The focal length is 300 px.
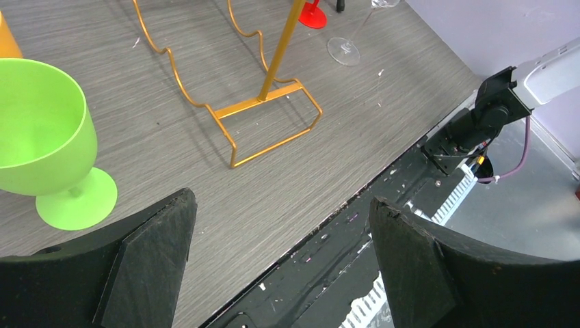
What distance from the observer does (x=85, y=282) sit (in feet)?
0.217

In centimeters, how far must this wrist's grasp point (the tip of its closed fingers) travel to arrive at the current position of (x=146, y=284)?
7.2

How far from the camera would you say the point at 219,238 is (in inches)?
14.03

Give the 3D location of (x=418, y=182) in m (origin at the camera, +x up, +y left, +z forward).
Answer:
(-0.030, -0.222, 0.507)

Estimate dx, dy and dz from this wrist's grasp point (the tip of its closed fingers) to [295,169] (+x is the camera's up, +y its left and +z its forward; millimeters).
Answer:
(11, -11, 285)

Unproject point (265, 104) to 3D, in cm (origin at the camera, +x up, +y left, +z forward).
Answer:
(9.6, 3.9, 46.7)

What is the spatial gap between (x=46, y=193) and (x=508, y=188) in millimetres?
719

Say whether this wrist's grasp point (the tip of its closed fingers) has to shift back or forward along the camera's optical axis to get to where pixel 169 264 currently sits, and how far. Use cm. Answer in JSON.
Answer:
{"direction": "back", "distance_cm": 3.7}

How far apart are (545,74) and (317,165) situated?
0.350 metres

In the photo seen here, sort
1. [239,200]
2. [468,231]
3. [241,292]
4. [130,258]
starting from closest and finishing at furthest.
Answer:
1. [130,258]
2. [241,292]
3. [239,200]
4. [468,231]

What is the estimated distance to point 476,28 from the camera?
28.14 inches

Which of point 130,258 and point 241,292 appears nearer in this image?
point 130,258

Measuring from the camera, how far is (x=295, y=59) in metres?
0.536

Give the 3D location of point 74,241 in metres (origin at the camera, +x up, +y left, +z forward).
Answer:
(-0.022, 0.062, 0.084)

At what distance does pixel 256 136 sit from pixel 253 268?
0.187m

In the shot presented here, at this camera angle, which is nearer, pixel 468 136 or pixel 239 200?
pixel 239 200

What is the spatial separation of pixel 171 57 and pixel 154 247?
0.383 m

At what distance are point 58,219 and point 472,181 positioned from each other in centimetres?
63.7

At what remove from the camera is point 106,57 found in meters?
0.409

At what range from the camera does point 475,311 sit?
6.7cm

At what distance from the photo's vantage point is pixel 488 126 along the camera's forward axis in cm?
49.2

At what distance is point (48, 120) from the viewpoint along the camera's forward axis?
246 millimetres

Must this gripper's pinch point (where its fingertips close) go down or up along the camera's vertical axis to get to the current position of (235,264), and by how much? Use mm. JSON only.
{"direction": "down", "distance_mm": 100}

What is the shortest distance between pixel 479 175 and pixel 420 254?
1.904 ft

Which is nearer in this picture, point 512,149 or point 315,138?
point 315,138

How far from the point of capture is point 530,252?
52.4cm

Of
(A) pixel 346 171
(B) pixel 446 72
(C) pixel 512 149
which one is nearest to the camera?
(A) pixel 346 171
